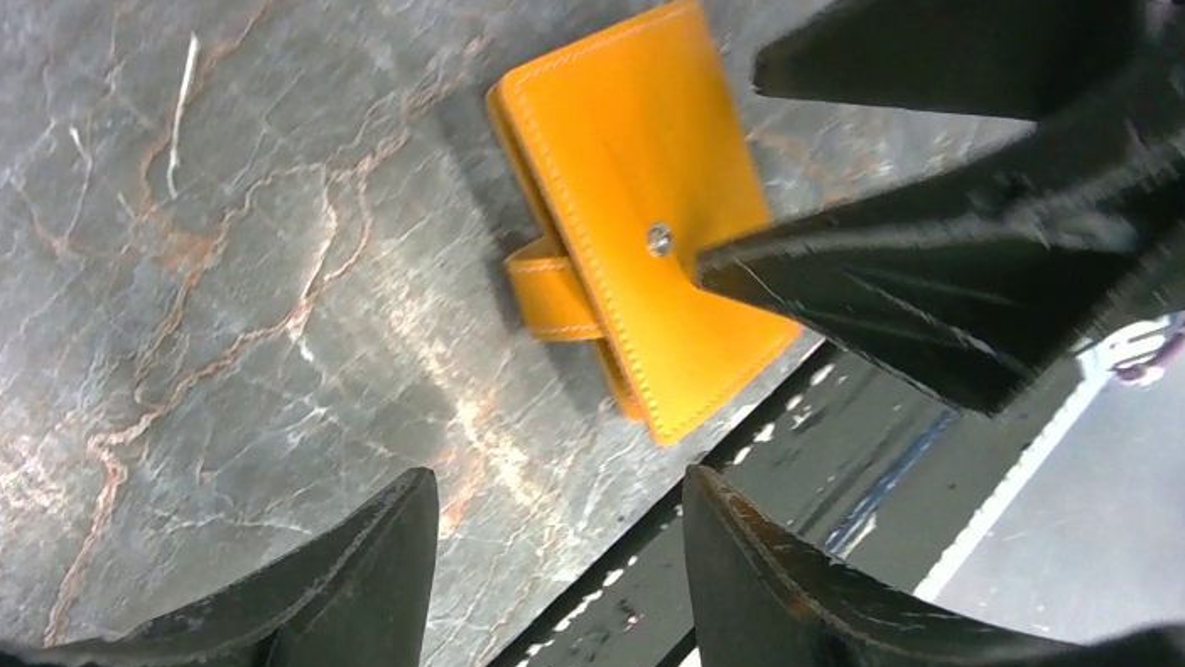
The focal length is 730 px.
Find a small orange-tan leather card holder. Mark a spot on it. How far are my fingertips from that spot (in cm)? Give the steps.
Where the fingertips would meet: at (557, 485), depth: about 14.9 cm
Small orange-tan leather card holder: at (633, 189), depth: about 18.6 cm
Forward = object depth - fingertip depth = 18.6 - 14.9 = 3.7 cm
Right of the fingertips: about 1.9 cm
Down from the fingertips: about -7.0 cm
Total distance = sqrt(forward^2 + right^2 + down^2) = sqrt(3.7^2 + 1.9^2 + (-7.0)^2) = 8.1 cm
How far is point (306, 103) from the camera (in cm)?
16.9
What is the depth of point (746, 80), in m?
0.233
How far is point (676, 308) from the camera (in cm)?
19.6
